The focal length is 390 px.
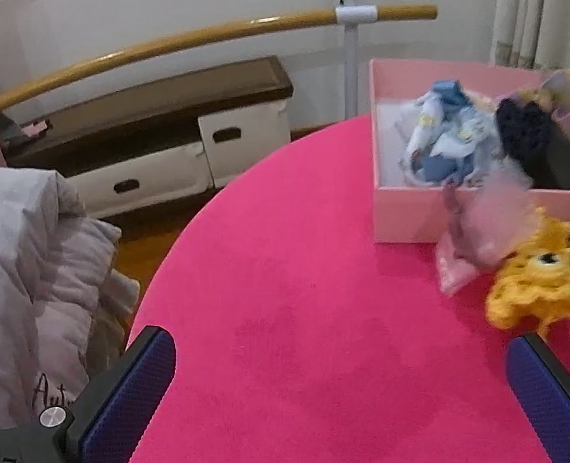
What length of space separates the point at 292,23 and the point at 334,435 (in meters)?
1.182

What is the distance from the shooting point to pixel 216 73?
4.635ft

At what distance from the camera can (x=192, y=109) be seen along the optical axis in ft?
4.112

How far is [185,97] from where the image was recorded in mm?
1304

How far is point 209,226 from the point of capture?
33.1 centimetres

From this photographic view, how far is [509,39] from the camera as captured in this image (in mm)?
1353

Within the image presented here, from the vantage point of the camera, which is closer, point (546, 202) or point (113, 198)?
point (546, 202)

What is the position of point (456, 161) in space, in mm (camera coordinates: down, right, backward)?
(-49, 120, -264)

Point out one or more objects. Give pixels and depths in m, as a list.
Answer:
- toy (535,278): 0.183 m

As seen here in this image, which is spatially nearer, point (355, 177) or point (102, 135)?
point (355, 177)

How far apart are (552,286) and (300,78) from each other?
1.539m

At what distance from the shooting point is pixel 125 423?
0.083m

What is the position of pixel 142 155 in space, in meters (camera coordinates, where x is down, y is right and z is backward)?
(-0.253, -0.494, -1.315)

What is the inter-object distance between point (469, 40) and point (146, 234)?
163.3cm

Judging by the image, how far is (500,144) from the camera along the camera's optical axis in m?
0.283

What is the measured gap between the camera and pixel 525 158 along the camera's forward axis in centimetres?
28.1

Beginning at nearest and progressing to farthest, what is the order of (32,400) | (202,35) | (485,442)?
(485,442), (32,400), (202,35)

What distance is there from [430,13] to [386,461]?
1.329 metres
